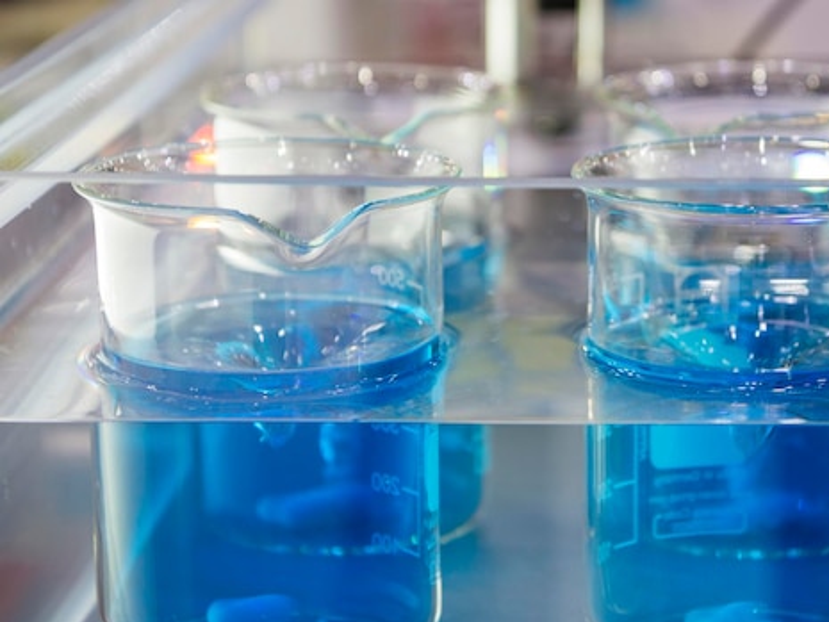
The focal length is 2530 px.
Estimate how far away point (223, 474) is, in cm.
63.1
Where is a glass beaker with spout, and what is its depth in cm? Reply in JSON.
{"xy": [270, 407], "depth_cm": 59.1}
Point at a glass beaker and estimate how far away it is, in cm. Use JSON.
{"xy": [751, 366], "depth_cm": 60.8}
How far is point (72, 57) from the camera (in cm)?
73.8
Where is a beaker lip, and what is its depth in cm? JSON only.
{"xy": [255, 171], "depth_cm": 67.6}
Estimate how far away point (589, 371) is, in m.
0.62
